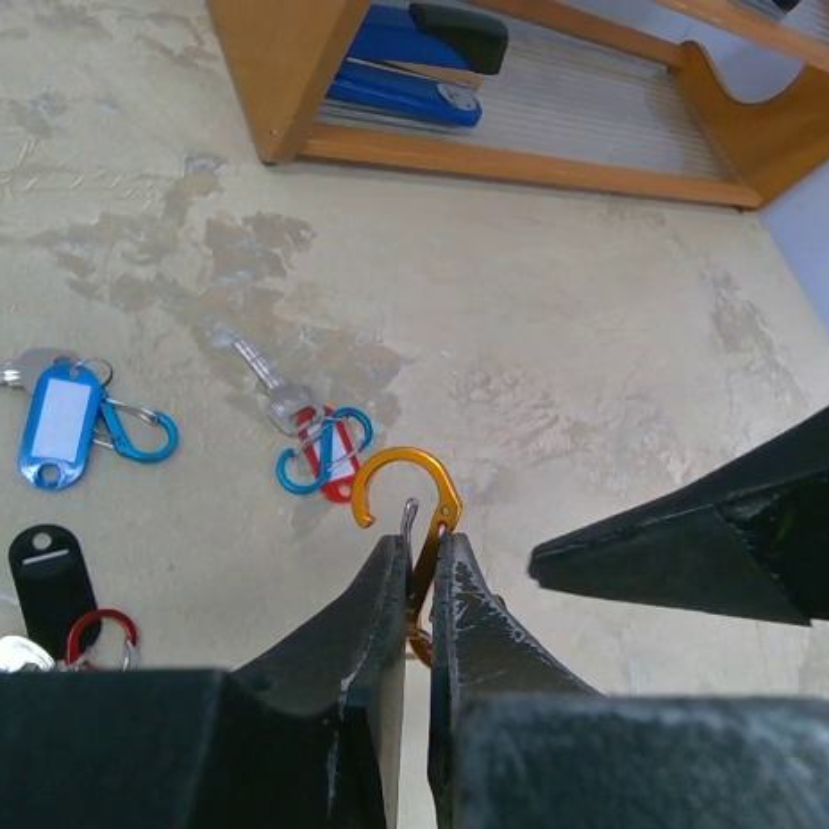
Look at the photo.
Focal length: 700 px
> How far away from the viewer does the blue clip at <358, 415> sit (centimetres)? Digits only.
32.7
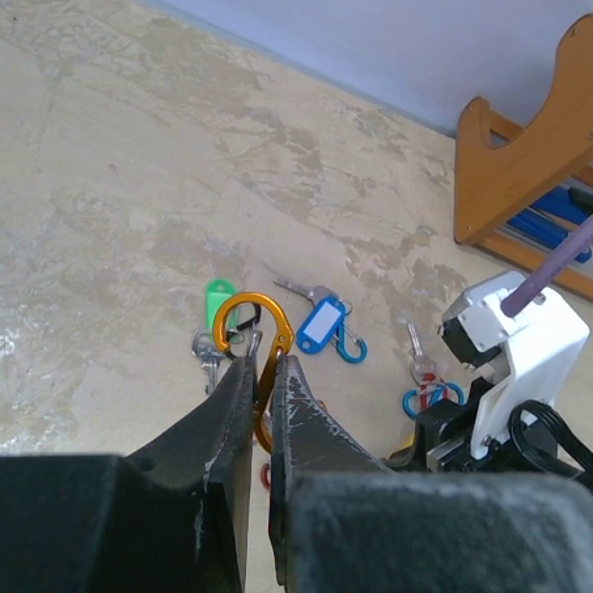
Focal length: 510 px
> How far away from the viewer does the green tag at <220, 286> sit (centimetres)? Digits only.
36.5
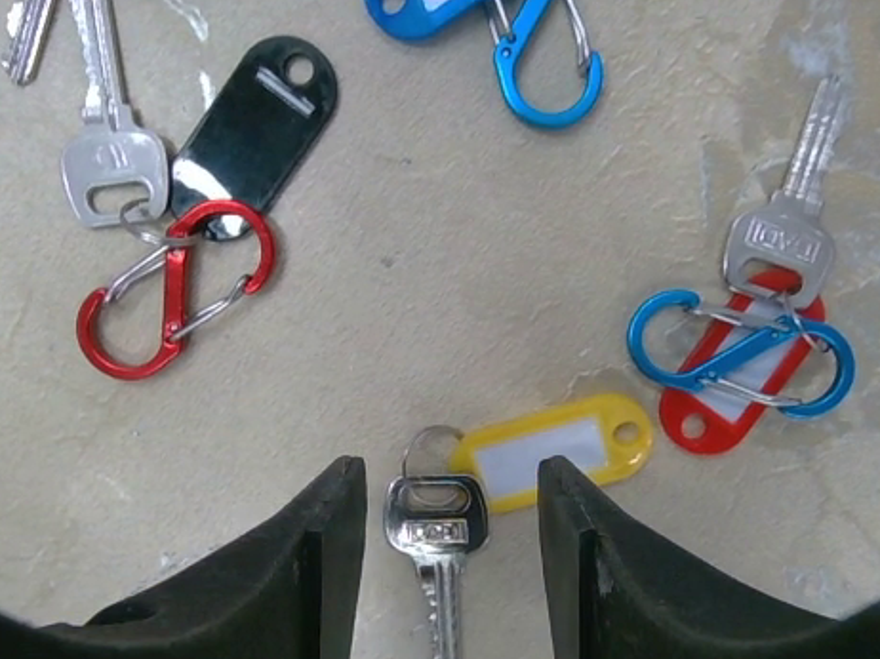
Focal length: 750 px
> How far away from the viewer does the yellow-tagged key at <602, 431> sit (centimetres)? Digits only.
17.4
